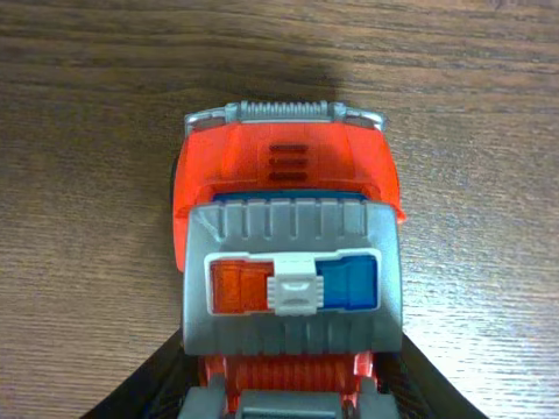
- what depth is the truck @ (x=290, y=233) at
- Around 8.0cm
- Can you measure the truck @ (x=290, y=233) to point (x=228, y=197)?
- Around 1.8cm
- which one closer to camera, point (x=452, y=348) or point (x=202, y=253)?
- Point (x=202, y=253)
